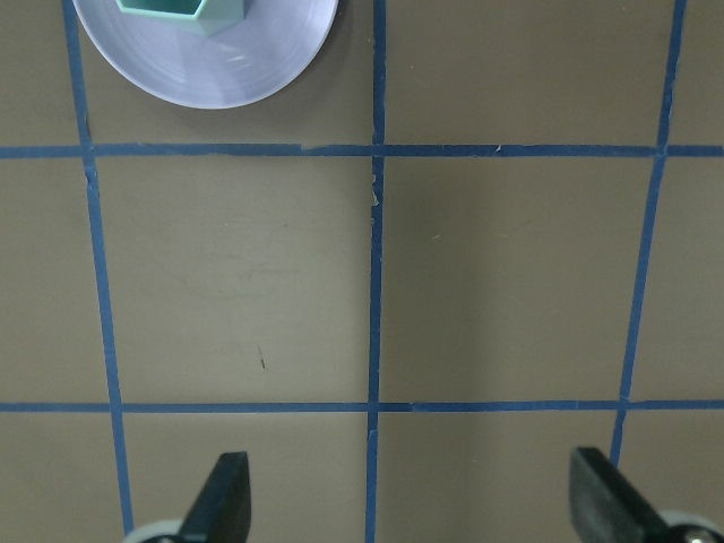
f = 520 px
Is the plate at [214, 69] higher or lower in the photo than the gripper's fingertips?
Higher.
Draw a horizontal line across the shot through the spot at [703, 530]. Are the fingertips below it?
No.
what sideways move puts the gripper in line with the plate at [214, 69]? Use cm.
Left 13.4cm.
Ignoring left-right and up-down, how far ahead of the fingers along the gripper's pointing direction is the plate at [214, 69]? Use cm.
27.7cm.
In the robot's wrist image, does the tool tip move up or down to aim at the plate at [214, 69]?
Up.
